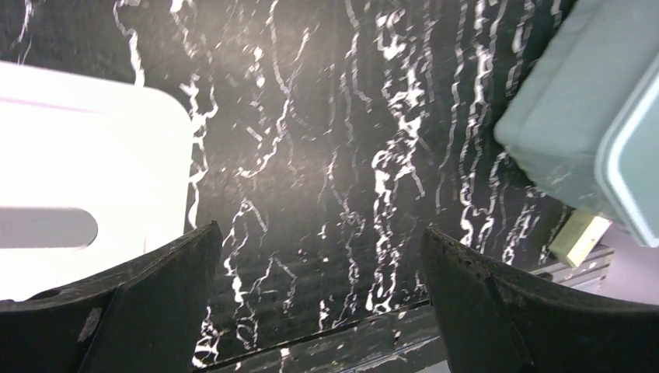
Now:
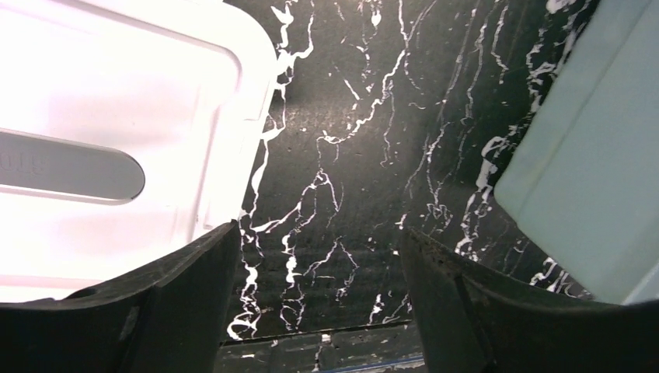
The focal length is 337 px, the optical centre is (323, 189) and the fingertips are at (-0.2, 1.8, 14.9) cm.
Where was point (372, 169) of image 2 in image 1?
[286, 192]
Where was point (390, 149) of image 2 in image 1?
[297, 174]
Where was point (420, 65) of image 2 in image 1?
[303, 108]
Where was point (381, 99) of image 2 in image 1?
[280, 137]
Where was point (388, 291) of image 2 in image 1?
[329, 295]
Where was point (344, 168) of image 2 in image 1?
[263, 194]
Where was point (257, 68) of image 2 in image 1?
[175, 129]
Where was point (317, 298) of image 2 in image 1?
[266, 312]
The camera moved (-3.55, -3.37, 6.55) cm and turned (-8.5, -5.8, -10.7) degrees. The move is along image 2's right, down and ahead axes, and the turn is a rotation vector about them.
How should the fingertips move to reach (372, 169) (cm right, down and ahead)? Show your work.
Match in image 1: (286, 192)
Lens distortion: small
With the camera's turn undone = (286, 192) rotated by (8.5, 5.8, 10.7) degrees = (325, 138)
Shift in x = 325 - 372 = -47 px
Pixels from centre = 325 - 323 = 2 px
Depth = (focal length * move right - pixels from centre * move ahead) / shift = (337 * (-3.55) - 2 * 6.55) / (-47) = (-1196.35 - 13.1) / (-47) = -1209.45 / (-47) = 25.7 cm
Right of the camera = (x - centre x) * depth / focal length = (372 - 323) * 25.7 / 337 = 3.7 cm
Down from the camera = (y - centre y) * depth / focal length = (169 - 189) * 25.7 / 337 = -1.5 cm
From the fingertips = (right, down, depth) - fingertips = (3.7, -1.5, 25.7) - (-0.2, 1.8, 14.9) = (3.9, -3.3, 10.8) cm
Between the fingers? no
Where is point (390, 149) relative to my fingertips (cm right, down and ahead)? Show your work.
Match in image 1: (297, 174)
Lens distortion: small
With the camera's turn undone = (297, 174) rotated by (8.5, 5.8, 10.7) degrees = (339, 122)
Shift in x = 339 - 390 = -51 px
Pixels from centre = 339 - 323 = 16 px
Depth = (focal length * move right - pixels from centre * move ahead) / shift = (337 * (-3.55) - 16 * 6.55) / (-51) = (-1196.35 - 104.8) / (-51) = -1301.15 / (-51) = 25.5 cm
Right of the camera = (x - centre x) * depth / focal length = (390 - 323) * 25.5 / 337 = 5.1 cm
Down from the camera = (y - centre y) * depth / focal length = (149 - 189) * 25.5 / 337 = -3.0 cm
From the fingertips = (right, down, depth) - fingertips = (5.1, -3.0, 25.5) - (-0.2, 1.8, 14.9) = (5.3, -4.8, 10.6) cm
Between the fingers? no
